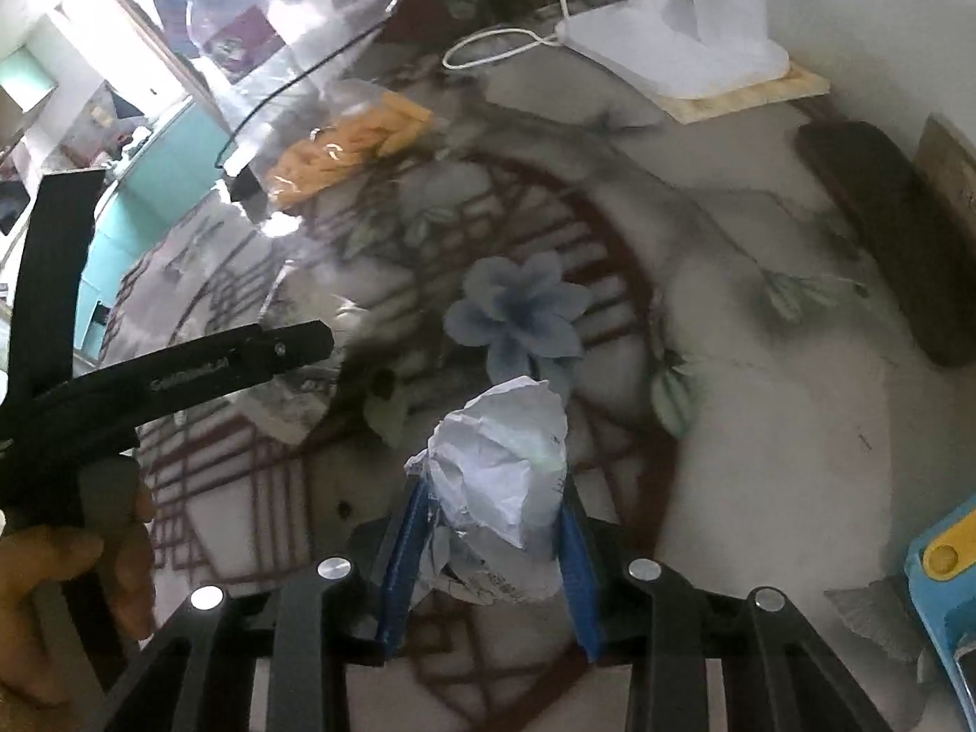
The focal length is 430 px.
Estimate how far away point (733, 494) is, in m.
0.139
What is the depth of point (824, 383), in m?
0.138
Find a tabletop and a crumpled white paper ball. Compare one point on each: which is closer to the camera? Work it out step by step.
Tabletop: pixel (801, 416), depth ~ 13.8 cm
Crumpled white paper ball: pixel (504, 465), depth ~ 10.9 cm
Compare the depths: 10.9 < 13.8
Closer: crumpled white paper ball
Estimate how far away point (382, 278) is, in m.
0.248
